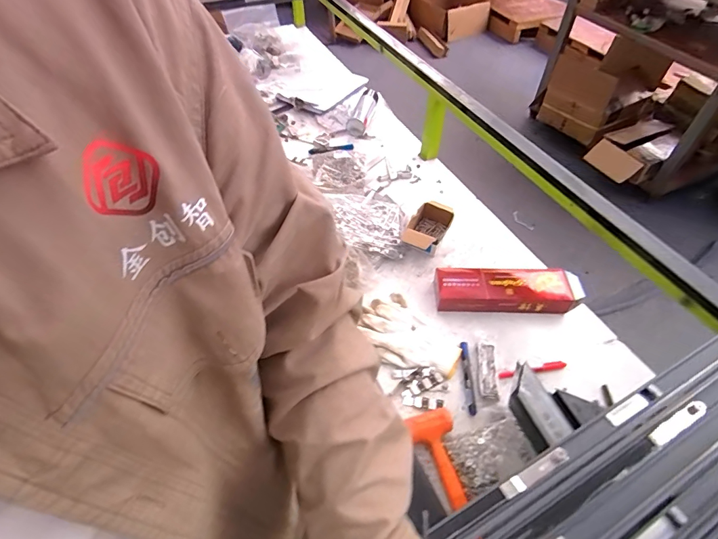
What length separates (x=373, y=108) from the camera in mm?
1388

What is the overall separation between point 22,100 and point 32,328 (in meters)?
0.087

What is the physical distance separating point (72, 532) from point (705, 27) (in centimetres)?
258.9

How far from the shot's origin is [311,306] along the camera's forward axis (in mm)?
289

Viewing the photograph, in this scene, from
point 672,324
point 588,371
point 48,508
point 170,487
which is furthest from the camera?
point 672,324

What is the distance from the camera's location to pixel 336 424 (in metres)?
0.304

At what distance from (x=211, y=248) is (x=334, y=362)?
0.144m

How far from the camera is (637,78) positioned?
2050mm

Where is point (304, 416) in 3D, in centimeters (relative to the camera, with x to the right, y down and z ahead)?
(-4.2, 11.2, 30.7)

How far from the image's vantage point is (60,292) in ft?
0.544

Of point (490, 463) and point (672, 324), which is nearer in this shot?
point (490, 463)

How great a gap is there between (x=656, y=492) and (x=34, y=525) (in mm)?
529

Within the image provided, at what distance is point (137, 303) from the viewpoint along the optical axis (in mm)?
201

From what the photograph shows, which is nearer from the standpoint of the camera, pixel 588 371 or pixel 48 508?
pixel 48 508

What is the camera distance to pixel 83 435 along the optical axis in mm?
190

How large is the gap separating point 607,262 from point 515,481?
150.2cm

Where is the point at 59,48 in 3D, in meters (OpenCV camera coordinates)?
(-0.115, -0.085, 0.155)

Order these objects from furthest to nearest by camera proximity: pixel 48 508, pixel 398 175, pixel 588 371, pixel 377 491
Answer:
1. pixel 398 175
2. pixel 588 371
3. pixel 377 491
4. pixel 48 508

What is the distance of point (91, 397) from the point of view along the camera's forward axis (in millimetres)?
186

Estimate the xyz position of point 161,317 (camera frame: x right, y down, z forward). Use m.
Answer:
(-0.105, 0.026, 0.215)

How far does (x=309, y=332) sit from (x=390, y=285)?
658mm

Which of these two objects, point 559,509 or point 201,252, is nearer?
point 201,252

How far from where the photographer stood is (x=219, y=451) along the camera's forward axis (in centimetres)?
31.1
